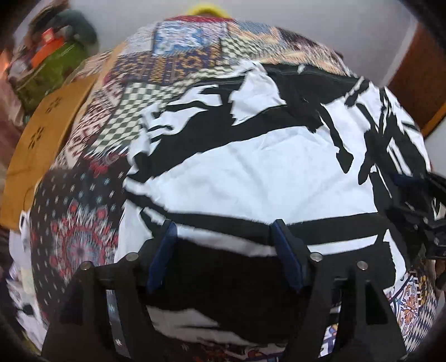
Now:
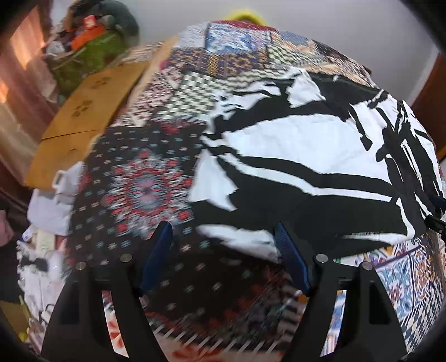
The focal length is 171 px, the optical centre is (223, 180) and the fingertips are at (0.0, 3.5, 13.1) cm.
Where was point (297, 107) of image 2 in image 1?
[243, 122]
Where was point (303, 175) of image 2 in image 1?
[244, 232]
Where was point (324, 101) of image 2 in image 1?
[284, 106]
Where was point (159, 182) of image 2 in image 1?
[91, 239]
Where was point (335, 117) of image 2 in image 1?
[301, 127]
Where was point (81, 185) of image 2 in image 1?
[31, 240]
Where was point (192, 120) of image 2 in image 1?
[122, 151]
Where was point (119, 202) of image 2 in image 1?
[61, 265]
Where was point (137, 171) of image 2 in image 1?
[69, 229]
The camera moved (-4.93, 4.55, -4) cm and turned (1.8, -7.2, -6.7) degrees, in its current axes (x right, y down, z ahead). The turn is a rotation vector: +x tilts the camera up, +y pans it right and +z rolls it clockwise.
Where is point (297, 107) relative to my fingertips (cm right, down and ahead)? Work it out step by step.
Match in image 1: (243, 122)
Lens distortion: too large to triangulate
Depth by eye ≈ 18.4 cm
Right of the camera ≈ 9.1 cm
Down from the camera ≈ -9.0 cm
Offset = (right, down, depth) - fingertips = (9.1, -9.0, 18.4) - (0.0, 3.5, 13.1) = (9.1, -12.5, 5.3) cm
If I closed now, would that point be between the fingertips? no
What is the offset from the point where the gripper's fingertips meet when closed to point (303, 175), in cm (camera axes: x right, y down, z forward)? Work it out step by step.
Match in image 1: (244, 232)
Lens distortion: small
With the camera's turn undone = (244, 232) rotated by (-1.8, 7.2, 6.7) degrees = (260, 243)
Disparity in y = 243 - 175 = 68 px
Pixels from centre = 243 - 180 = 63 px
Depth = (focal length * move down - pixels from centre * move ahead) / disparity = (171 * 4.55 - 63 * (-4)) / 68 = (778.05 - (-252)) / 68 = 1030.05 / 68 = 15.1 cm
Right of the camera ≈ 7.7 cm
Down from the camera ≈ -0.4 cm
Offset = (right, down, depth) - fingertips = (7.7, -0.4, 15.1) - (0.0, 3.5, 13.1) = (7.7, -3.9, 2.0) cm
If I closed now, would that point be between the fingertips? no
